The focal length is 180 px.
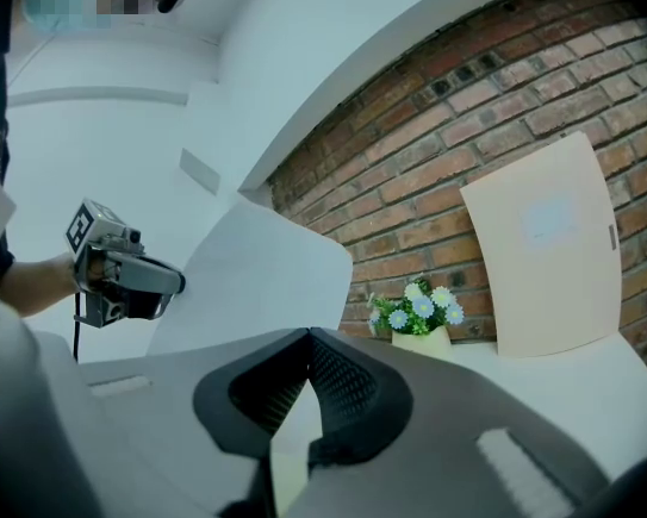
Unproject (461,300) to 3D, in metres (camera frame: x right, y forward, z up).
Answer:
(0.297, 0.340, -0.095)

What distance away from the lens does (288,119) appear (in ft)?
1.303

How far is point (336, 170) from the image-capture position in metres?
0.503

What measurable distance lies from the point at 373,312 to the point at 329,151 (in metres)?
0.476

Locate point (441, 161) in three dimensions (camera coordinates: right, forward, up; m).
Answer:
(0.255, 0.316, 0.201)

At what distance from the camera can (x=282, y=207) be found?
28.04 inches

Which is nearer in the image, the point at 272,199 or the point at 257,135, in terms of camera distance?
the point at 257,135

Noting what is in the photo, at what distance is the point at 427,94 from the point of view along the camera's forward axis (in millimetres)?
286

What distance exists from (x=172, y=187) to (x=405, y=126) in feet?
2.933

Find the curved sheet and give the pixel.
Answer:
(260,276)

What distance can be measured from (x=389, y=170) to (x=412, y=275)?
260 millimetres

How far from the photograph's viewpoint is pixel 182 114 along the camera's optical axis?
63.9 cm

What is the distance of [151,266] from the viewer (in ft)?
0.470

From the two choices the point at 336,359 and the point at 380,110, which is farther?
the point at 380,110

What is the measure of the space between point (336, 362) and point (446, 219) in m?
0.381

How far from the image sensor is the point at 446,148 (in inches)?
11.89

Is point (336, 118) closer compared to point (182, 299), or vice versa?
point (182, 299)

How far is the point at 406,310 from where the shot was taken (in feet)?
1.086
